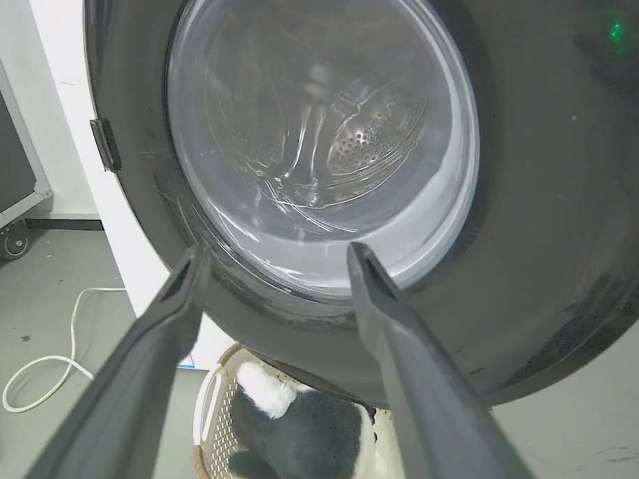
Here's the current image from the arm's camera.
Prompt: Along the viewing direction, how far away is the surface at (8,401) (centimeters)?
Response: Approx. 58.3 cm.

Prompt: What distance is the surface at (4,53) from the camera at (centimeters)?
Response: Approx. 82.7 cm.

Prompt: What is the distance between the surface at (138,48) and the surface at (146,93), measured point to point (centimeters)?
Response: Approx. 4.5 cm.

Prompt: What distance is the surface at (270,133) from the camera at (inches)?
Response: Approx. 16.3 in.

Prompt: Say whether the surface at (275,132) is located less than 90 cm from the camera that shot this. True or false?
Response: True.

